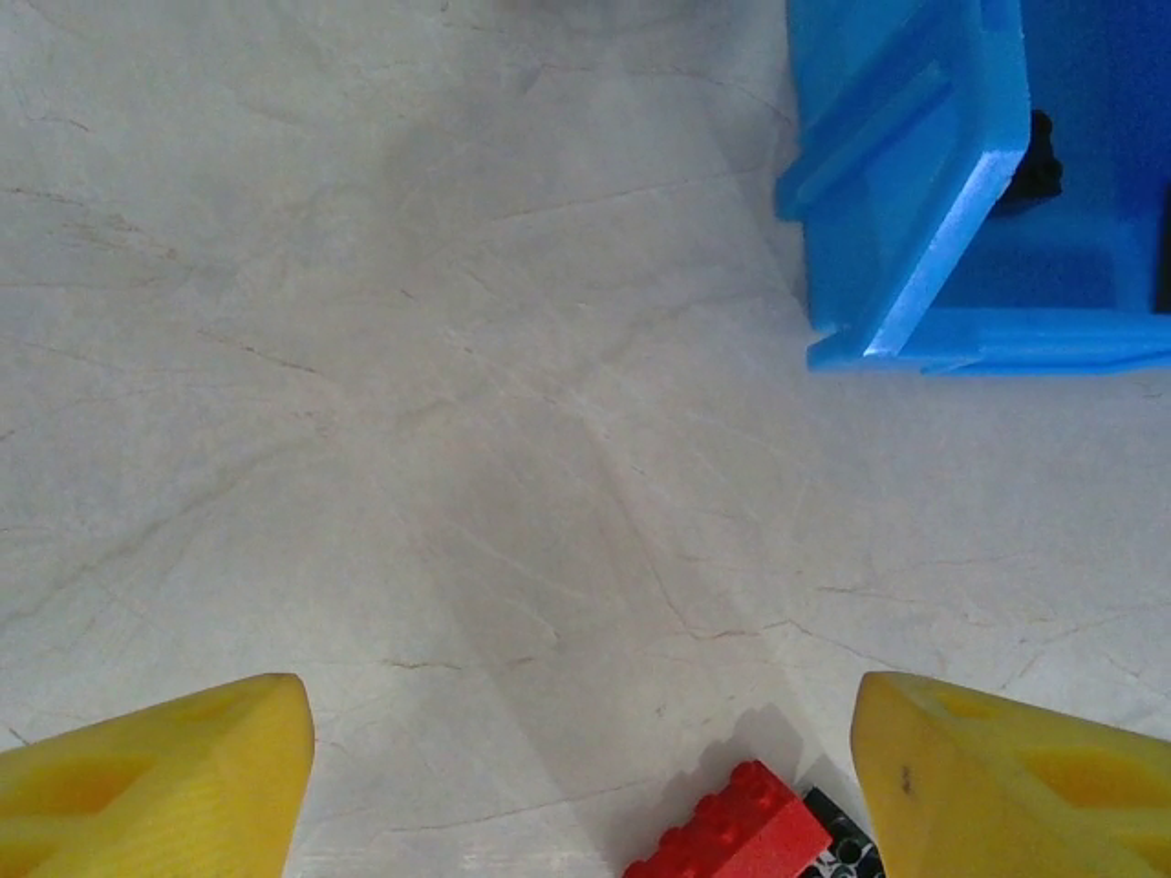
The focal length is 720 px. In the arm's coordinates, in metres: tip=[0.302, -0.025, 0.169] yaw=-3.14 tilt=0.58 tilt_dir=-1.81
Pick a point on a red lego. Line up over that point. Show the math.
Red lego: at (732, 833)
Going straight down, the gripper lands at: (509, 597)
Error right in the image ~ 0.067 m
Error up in the image ~ -0.070 m
Image right, in the arm's axes = (cos(yaw), sin(yaw)) = (cos(-3.14), sin(-3.14)) = (-1.000, -0.002)
Image up, in the arm's axes = (-sin(yaw), cos(yaw)) = (0.002, -1.000)
Move = error right * image right + error up * image up = 0.067 * (-1.000, -0.002) + (-0.070) * (0.002, -1.000) = (-0.067, 0.070) m
New position = tip + move = (0.302, -0.025) + (-0.067, 0.070) = (0.235, 0.045) m
Distance to move = sqrt((-0.067)**2 + 0.070**2) = 0.097 m
Lined up to begin with (within 0.02 m)? 0.097 >= 0.02, so no
